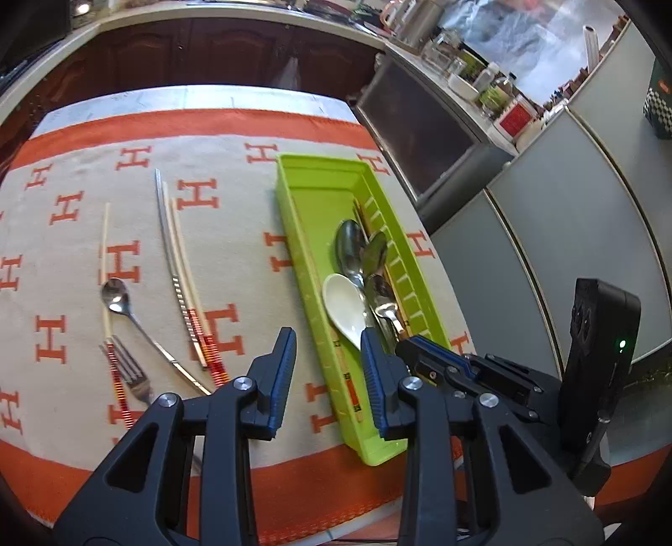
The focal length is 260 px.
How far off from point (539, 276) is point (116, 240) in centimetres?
74.4

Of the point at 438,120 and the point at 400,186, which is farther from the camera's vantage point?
the point at 438,120

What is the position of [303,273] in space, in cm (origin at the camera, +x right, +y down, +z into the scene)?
(-2.3, 0.8, 22.3)

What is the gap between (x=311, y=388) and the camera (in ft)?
0.659

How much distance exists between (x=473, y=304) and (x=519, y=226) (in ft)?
0.803

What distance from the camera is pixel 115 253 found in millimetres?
183

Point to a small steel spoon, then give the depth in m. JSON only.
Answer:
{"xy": [116, 296], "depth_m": 0.167}

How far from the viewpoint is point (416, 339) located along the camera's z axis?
0.583ft

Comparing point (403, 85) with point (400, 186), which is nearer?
point (400, 186)

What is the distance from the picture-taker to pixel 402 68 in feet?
2.325

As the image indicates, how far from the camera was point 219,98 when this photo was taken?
0.349 metres

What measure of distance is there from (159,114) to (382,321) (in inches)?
16.61

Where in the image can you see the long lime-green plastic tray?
(311,235)

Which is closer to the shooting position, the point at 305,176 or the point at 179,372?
the point at 179,372

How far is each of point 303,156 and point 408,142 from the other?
648mm

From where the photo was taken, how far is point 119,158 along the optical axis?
0.741ft

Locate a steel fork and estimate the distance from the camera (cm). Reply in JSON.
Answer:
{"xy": [128, 372], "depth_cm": 14.7}

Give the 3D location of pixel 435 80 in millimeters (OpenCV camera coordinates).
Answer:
(341, -587, 621)

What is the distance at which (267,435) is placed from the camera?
0.065m

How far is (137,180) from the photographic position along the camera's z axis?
0.225 metres
